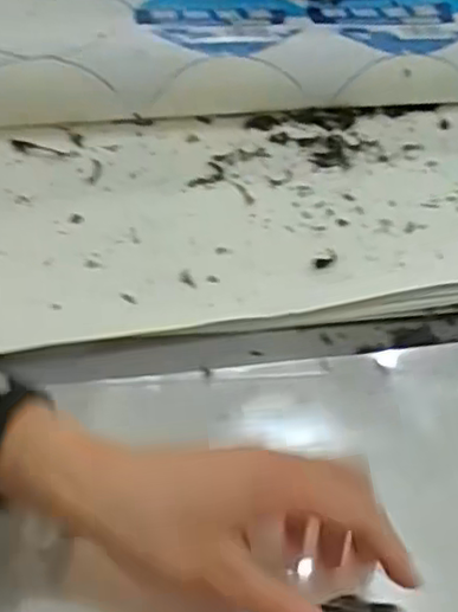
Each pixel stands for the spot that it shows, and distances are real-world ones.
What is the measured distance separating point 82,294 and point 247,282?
0.359ft

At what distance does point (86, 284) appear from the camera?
50.6cm

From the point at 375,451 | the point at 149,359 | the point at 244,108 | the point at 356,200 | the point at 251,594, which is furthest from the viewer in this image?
the point at 244,108

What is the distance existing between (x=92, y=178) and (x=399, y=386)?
0.894ft

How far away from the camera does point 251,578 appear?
304 mm

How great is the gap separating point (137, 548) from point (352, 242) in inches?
11.34

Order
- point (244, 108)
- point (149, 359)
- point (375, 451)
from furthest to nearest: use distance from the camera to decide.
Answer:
point (244, 108) → point (149, 359) → point (375, 451)

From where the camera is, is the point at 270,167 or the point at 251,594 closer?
the point at 251,594

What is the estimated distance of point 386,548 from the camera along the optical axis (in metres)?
0.33

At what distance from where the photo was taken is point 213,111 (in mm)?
593

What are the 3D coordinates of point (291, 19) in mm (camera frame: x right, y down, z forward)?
(51, -229, 603)

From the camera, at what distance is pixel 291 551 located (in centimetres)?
37.3

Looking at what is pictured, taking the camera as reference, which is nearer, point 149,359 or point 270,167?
point 149,359

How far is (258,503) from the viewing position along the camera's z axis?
1.006 ft

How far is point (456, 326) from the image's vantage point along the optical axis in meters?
0.49

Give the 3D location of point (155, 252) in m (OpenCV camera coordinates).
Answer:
(-0.050, -0.037, 0.518)

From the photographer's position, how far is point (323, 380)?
454mm

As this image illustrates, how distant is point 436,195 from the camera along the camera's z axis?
1.768 ft

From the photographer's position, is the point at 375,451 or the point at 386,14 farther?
the point at 386,14

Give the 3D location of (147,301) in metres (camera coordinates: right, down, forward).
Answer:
(-0.053, -0.003, 0.498)

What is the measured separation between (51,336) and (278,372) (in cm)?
14.4

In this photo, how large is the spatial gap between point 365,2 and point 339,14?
39 mm
